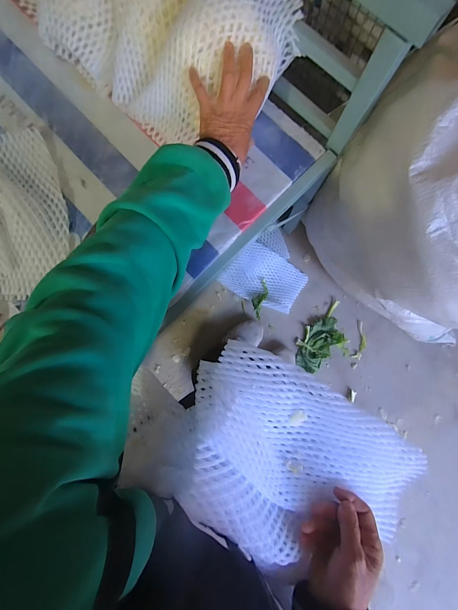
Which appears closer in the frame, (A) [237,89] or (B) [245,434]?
(B) [245,434]

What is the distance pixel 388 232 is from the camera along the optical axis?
431 millimetres

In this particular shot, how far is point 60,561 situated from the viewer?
0.113 meters

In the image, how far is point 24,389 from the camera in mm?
157

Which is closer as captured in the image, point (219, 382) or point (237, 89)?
point (219, 382)

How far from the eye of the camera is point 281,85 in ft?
1.594

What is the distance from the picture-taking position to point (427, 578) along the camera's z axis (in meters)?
0.780

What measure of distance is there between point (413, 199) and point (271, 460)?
1.253ft

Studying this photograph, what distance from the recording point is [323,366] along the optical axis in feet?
2.770

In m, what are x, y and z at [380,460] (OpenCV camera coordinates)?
(0.192, 0.197, 0.354)

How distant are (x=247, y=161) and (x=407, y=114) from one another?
9.22 inches

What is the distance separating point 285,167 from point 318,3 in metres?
0.668

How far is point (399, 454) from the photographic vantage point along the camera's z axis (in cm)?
35.2

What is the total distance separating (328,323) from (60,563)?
2.692 ft

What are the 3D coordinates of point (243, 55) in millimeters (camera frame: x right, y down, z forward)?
(20, -332, 371)

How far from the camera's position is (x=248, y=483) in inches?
11.86

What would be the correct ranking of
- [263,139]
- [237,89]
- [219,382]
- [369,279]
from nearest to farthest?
[219,382] < [237,89] < [263,139] < [369,279]

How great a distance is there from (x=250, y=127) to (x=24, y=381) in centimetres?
40.0

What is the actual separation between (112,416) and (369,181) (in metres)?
0.457

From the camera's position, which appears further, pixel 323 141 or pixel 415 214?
pixel 323 141

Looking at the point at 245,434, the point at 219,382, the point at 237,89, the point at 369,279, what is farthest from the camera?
the point at 369,279

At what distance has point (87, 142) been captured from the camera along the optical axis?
48.8cm

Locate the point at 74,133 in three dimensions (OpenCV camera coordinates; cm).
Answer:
(-27.2, -30.1, 49.0)
